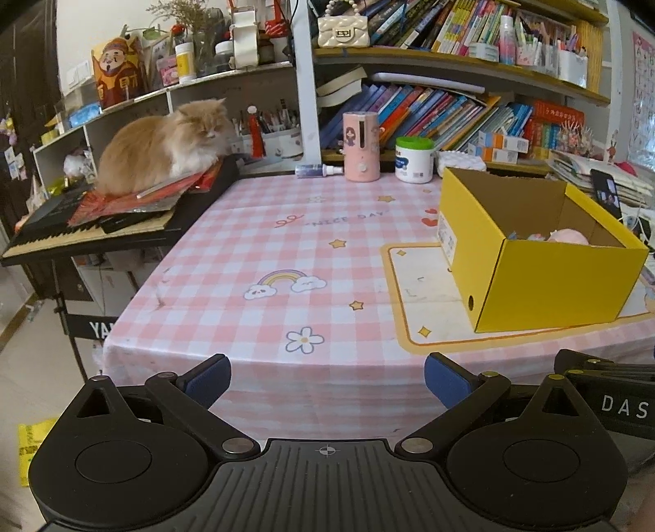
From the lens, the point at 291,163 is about 870 mm away.
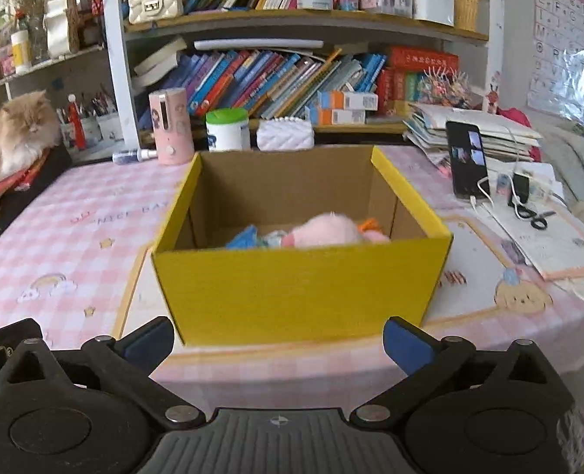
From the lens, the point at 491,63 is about 666 mm away.
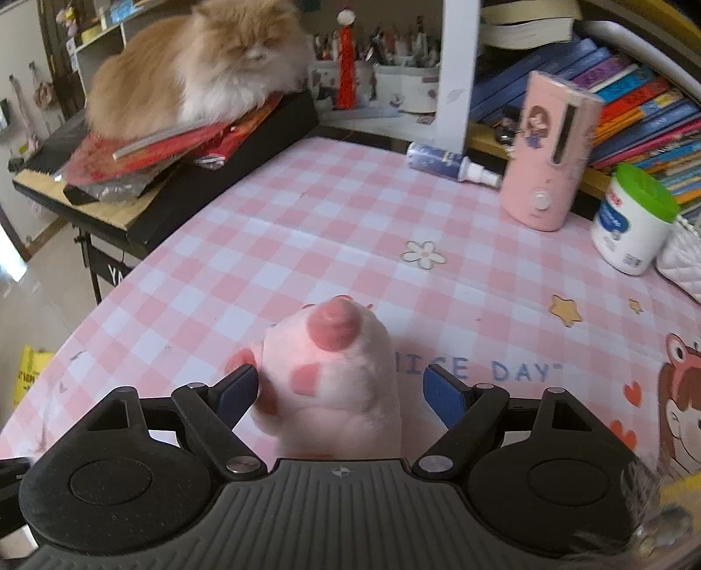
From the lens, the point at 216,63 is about 316 mm away.
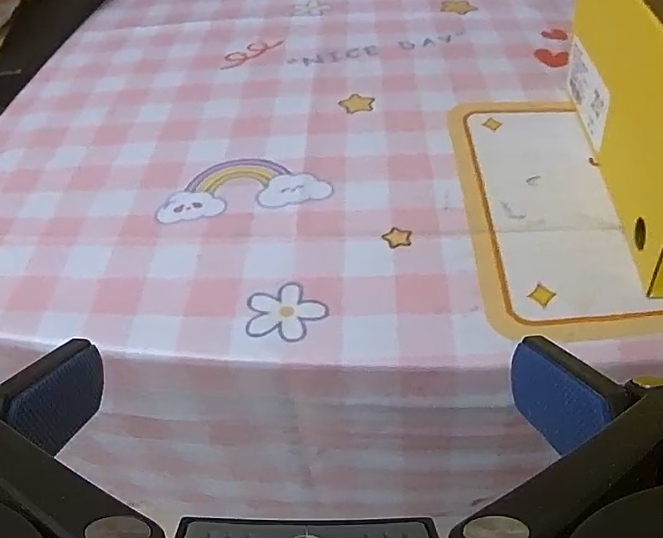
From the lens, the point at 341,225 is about 366 mm away.
